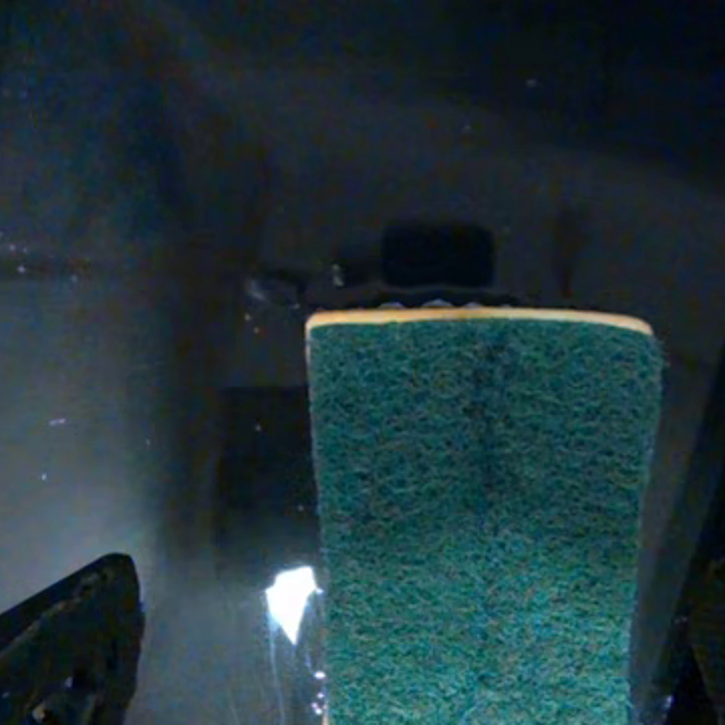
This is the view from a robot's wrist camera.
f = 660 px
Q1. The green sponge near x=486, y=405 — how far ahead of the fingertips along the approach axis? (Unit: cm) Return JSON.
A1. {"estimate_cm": 1.1}

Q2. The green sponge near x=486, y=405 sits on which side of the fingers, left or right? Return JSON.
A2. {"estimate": "right"}

